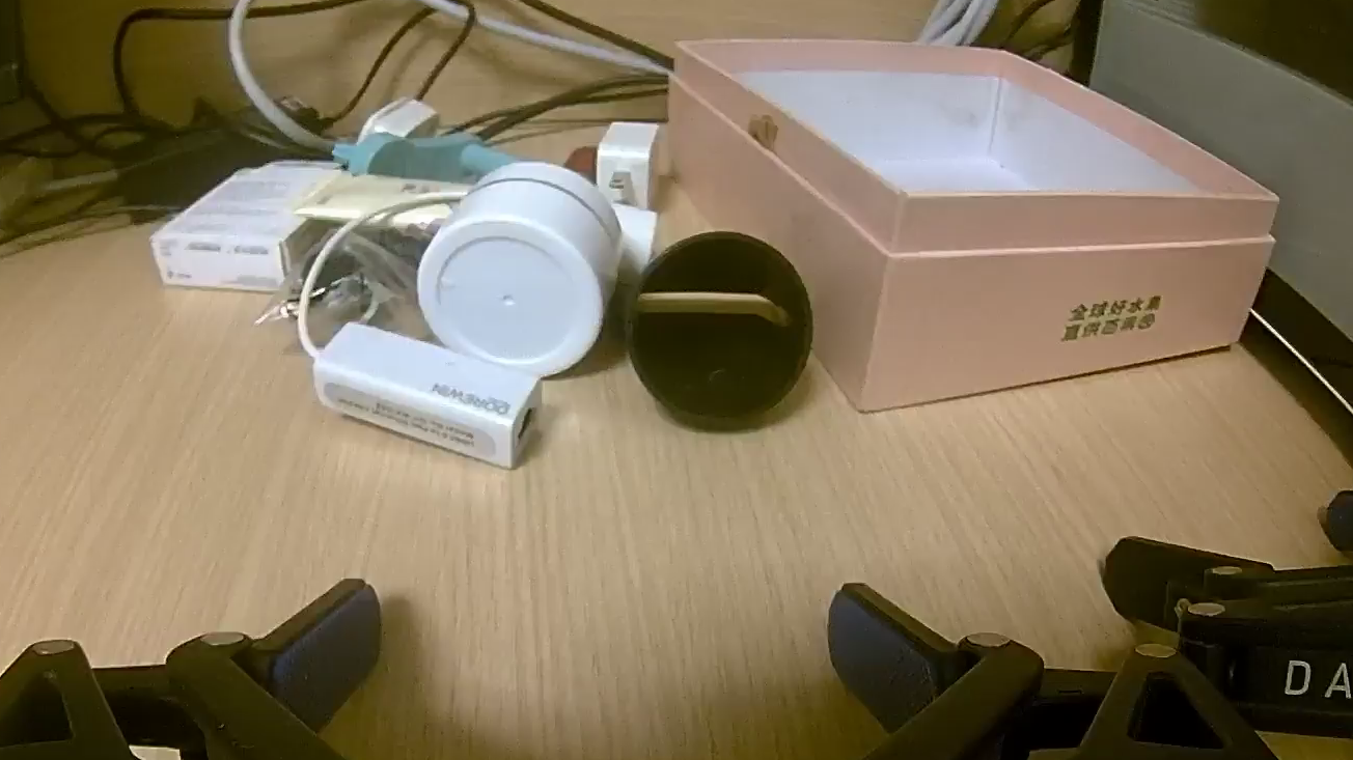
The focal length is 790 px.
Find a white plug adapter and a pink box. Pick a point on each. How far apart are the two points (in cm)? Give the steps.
White plug adapter: at (417, 389), depth ≈ 19.2 cm
Pink box: at (982, 225), depth ≈ 18.5 cm
Gap in the image plane ≈ 15.1 cm
Depth gap = 19.2 - 18.5 = 0.7 cm
Straight-line distance = sqrt(gap in the image plane^2 + depth gap^2) = sqrt(15.1^2 + 0.7^2) = 15.1 cm
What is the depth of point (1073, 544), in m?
0.167
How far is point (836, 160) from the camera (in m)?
0.196
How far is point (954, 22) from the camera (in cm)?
36.8
